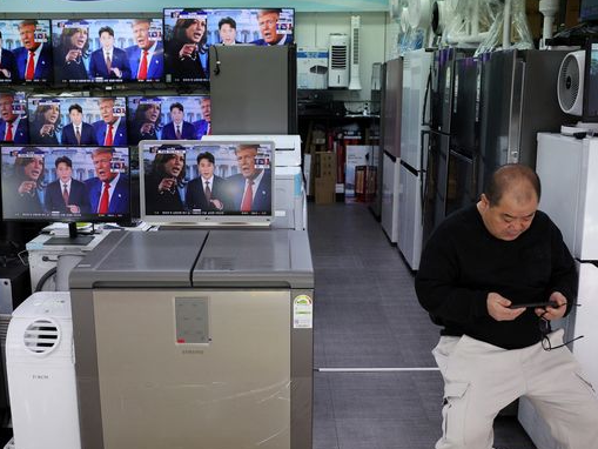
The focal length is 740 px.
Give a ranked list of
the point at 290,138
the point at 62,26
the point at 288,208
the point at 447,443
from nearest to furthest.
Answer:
1. the point at 447,443
2. the point at 288,208
3. the point at 290,138
4. the point at 62,26

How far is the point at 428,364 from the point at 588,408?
169 centimetres

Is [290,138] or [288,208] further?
[290,138]

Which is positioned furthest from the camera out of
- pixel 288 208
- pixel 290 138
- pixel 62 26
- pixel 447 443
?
pixel 62 26

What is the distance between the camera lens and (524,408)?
3444 millimetres

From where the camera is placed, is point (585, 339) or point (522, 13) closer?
point (585, 339)

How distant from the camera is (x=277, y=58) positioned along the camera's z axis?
484 centimetres

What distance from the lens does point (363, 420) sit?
3548 millimetres

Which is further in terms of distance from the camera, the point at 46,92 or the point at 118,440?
the point at 46,92

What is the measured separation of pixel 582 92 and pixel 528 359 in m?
1.08

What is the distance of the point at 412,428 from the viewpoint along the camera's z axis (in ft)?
11.4

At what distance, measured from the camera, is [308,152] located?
31.6 ft

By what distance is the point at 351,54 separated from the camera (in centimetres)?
935

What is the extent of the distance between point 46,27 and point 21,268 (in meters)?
5.86

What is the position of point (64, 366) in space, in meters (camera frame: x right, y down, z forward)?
(-0.93, 0.56, 2.86)

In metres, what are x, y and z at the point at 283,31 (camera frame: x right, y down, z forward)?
(-0.18, -2.25, 8.64)

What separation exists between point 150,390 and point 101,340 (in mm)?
274

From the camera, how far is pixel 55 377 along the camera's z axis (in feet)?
9.42

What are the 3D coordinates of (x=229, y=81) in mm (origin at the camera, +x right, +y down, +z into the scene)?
(-459, -941, 4866)

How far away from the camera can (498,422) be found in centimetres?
356

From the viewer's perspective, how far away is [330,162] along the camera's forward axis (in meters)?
9.31

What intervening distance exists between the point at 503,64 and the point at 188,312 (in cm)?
220

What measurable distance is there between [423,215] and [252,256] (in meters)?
3.32
